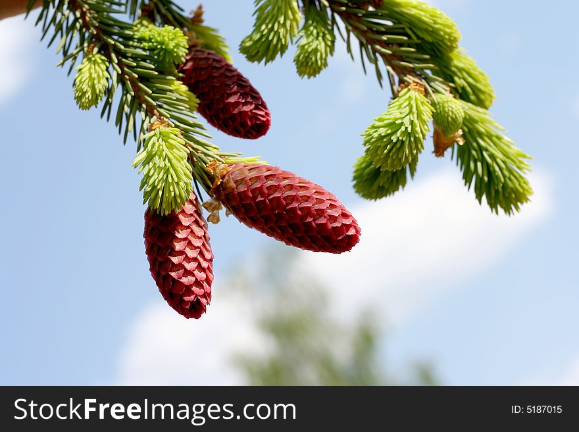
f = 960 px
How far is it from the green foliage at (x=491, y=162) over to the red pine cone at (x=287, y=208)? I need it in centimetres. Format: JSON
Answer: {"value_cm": 9.4}
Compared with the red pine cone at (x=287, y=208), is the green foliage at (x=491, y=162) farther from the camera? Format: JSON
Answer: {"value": true}
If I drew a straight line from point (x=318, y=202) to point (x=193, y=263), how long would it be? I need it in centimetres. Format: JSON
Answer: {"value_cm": 4.5}
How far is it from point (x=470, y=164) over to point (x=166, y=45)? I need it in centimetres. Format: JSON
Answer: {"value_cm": 12.3}
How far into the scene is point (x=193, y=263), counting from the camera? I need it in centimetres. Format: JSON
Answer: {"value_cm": 31.0}
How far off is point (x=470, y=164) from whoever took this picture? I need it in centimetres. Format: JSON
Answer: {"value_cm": 36.6}
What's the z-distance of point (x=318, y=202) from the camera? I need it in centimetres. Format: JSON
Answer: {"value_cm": 30.8}
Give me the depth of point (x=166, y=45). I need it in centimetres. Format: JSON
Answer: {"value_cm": 35.2}
